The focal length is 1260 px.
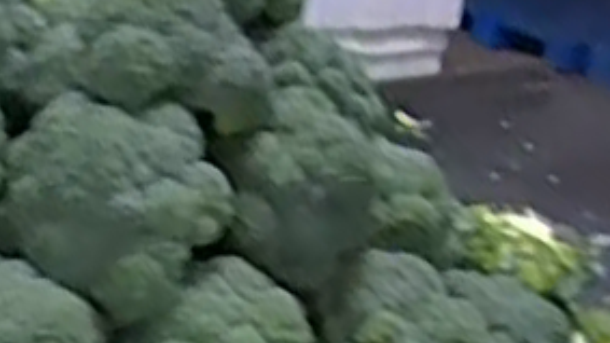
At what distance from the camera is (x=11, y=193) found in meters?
0.679

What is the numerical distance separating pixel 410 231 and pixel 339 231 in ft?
0.365

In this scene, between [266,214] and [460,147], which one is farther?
[460,147]

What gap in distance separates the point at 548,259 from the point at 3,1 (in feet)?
1.694

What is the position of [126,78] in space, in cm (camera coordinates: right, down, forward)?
(-10.0, -5.2, 70.4)

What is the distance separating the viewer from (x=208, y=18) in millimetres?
741

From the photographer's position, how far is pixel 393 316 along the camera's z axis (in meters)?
0.774

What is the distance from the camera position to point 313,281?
2.539 ft

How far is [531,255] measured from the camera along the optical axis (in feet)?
3.472

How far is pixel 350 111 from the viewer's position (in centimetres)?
87.1

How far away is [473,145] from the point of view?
1.725m

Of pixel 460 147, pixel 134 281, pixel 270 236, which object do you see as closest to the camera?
pixel 134 281

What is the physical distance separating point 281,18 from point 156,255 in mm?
255

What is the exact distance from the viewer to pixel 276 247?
0.751 meters

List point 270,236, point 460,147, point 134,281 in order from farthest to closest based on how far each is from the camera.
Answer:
1. point 460,147
2. point 270,236
3. point 134,281

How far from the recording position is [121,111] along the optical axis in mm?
701

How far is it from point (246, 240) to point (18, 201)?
14.1cm

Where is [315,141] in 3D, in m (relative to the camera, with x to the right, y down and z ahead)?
(0.006, -0.018, 0.742)

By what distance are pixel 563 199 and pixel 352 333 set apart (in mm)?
981

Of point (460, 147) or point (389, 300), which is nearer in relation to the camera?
point (389, 300)

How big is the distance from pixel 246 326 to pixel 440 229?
0.213 m

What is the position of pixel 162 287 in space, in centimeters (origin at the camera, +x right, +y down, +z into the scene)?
(-7.7, 6.3, 68.4)

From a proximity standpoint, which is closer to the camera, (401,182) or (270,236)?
(270,236)
